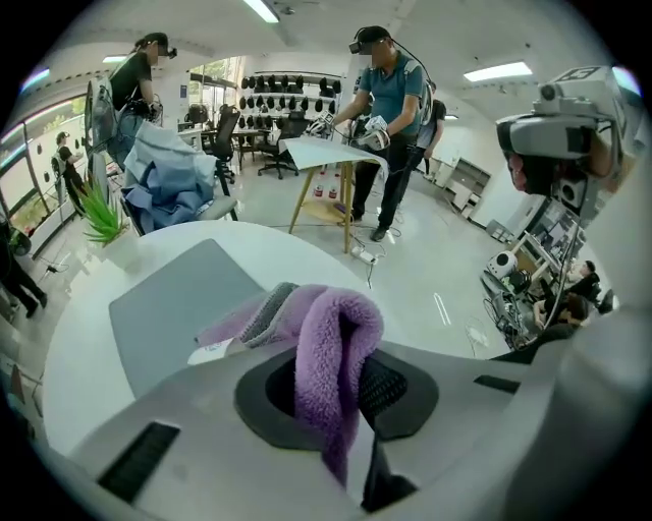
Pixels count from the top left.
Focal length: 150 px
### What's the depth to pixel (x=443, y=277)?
About 1.323 meters.

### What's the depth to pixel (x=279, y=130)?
About 2.398 meters.

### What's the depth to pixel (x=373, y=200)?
About 2.155 meters.

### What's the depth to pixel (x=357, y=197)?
About 1.418 meters.

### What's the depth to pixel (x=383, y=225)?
About 1.390 meters.

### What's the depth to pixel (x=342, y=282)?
About 0.180 meters.

